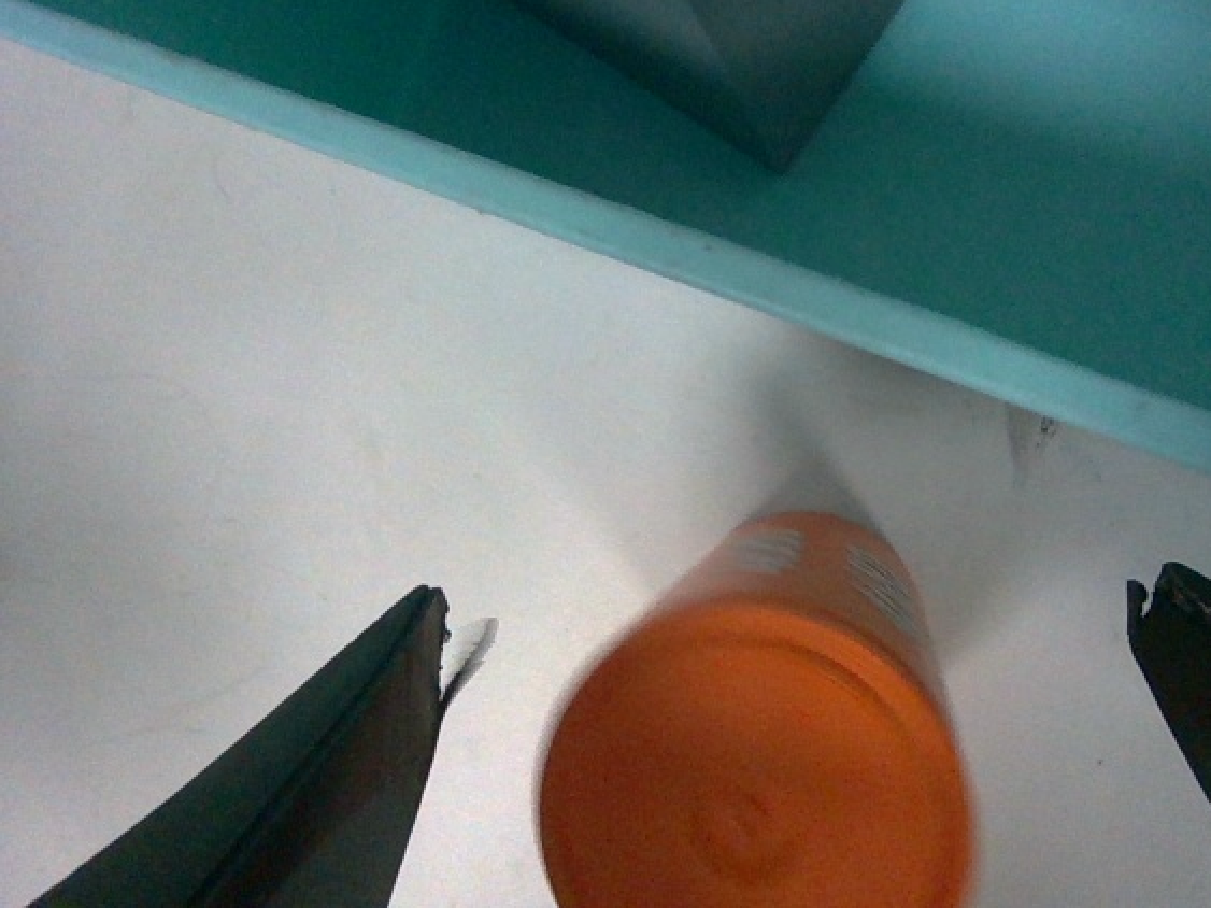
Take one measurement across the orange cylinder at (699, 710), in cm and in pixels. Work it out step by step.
Actual size ≈ 3.9 cm
Endpoints: (564, 710), (943, 710)
Size in pixels = 943 − 564 = 379 px
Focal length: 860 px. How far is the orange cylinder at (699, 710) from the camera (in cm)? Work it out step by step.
Distance from the camera = focal length × actual size ÷ size in pixels = 860 × 3.9 ÷ 379 = 8.8 cm
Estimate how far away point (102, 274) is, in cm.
20.6
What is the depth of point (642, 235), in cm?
7.0
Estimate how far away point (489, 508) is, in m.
0.181
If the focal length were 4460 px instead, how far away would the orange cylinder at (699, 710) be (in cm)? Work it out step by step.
Distance from the camera = focal length × actual size ÷ size in pixels = 4460 × 3.9 ÷ 379 = 45.9 cm
